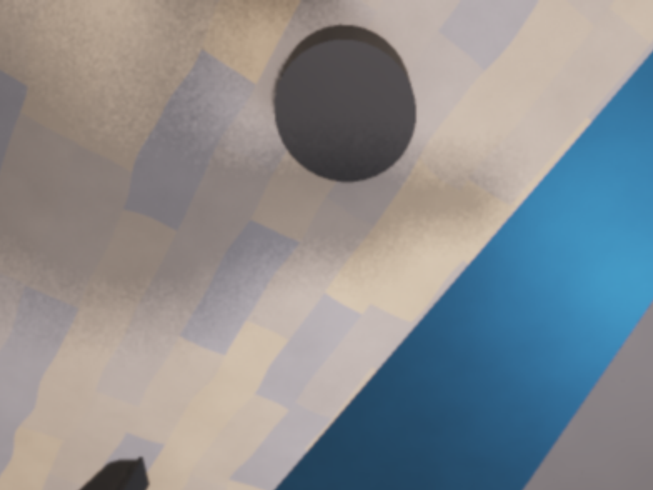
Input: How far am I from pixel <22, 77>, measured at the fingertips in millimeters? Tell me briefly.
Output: Pixel <22, 77> is located 238 millimetres from the end effector's fingertips.
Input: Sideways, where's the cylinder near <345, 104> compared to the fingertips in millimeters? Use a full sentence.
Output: Measured sideways from the fingers, the position of the cylinder near <345, 104> is 21 millimetres left.
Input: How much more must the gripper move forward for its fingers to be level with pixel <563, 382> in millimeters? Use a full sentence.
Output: In the pointing direction, the distance still to close between the jaws and pixel <563, 382> is 230 millimetres.
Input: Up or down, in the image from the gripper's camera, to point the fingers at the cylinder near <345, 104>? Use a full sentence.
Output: In the wrist camera frame, the gripper points at the cylinder near <345, 104> by going up.
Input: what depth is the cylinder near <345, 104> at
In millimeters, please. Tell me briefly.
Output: The cylinder near <345, 104> is at a depth of 226 millimetres.
